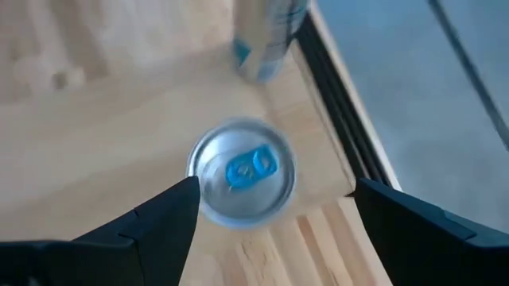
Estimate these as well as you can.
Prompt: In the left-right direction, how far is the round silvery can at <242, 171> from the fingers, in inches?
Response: Just about 0.7 inches left.

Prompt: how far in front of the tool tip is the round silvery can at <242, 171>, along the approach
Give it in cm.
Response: 1.4 centimetres along the approach axis.

